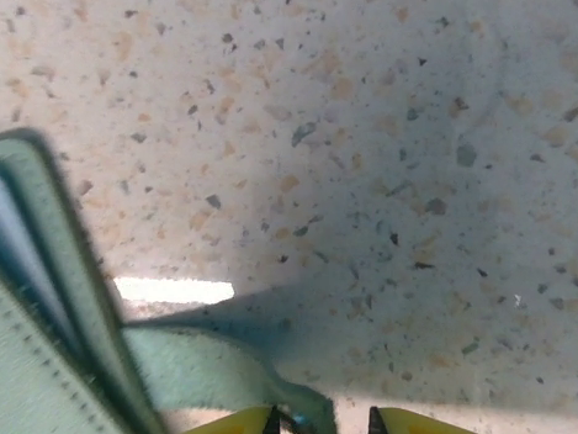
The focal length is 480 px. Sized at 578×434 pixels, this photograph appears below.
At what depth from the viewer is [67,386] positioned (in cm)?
9.7

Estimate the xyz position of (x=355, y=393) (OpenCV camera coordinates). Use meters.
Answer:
(0.014, 0.038, 0.100)

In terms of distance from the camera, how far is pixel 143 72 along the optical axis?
0.088m

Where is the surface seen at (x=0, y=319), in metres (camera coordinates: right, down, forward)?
(-0.055, 0.020, 0.094)

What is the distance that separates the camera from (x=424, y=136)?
0.273 ft

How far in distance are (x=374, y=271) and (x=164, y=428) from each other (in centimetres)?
5.9

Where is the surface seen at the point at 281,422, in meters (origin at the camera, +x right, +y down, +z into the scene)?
(-0.002, 0.042, 0.097)

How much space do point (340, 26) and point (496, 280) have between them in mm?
53

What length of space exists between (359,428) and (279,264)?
4.2 centimetres

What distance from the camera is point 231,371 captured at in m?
0.097

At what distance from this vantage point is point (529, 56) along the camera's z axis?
0.077 m

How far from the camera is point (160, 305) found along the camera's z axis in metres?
0.102

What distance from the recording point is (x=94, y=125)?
0.093 meters

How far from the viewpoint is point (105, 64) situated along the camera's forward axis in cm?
8.9

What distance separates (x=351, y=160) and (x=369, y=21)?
0.023m

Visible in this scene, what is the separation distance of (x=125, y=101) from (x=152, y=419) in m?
0.066

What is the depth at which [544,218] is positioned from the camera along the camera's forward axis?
0.274 ft
